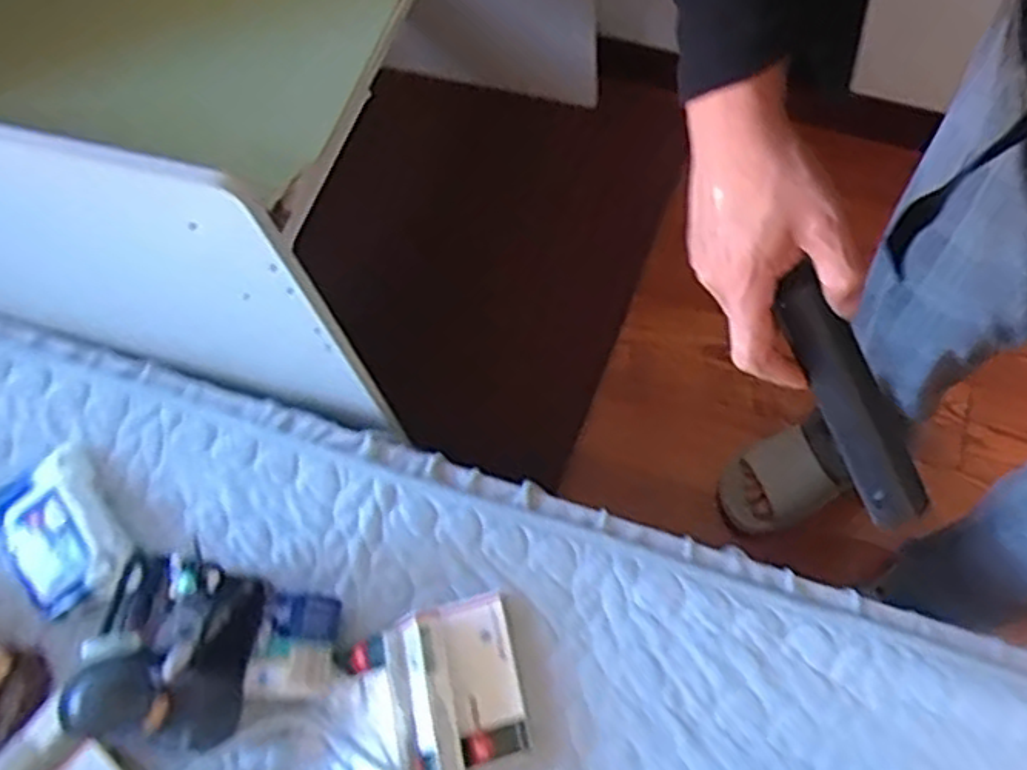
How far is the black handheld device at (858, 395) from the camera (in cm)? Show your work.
Opposite edges: (794, 269), (909, 524)
Physical span ≈ 15.7 cm
Span in the image = √((909 − 794)² + (524 − 269)²) = 280 px
Focal length ≈ 860 px
Depth = focal length × physical span ÷ span in the image = 860 × 15.7 ÷ 280 = 48.2 cm
